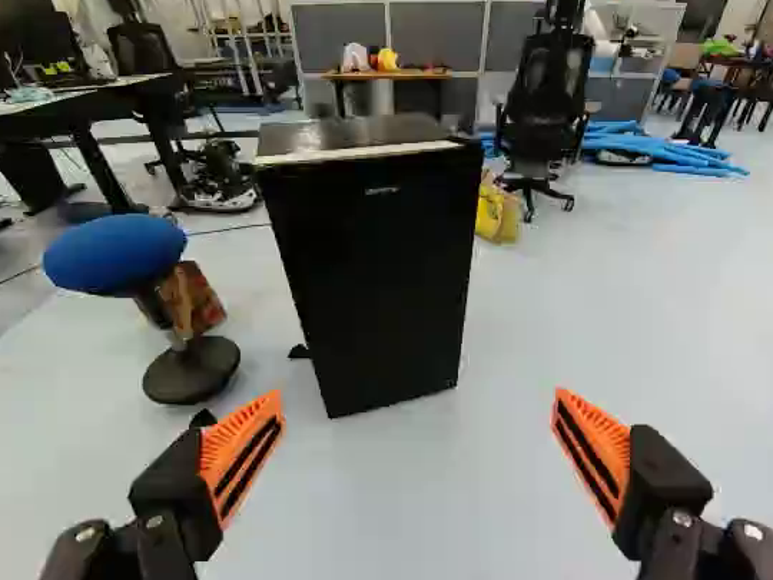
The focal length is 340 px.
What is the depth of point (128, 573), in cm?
10.5
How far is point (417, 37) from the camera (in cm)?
280.3
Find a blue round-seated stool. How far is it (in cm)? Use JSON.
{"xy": [119, 255], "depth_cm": 80.9}
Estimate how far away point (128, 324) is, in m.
1.485
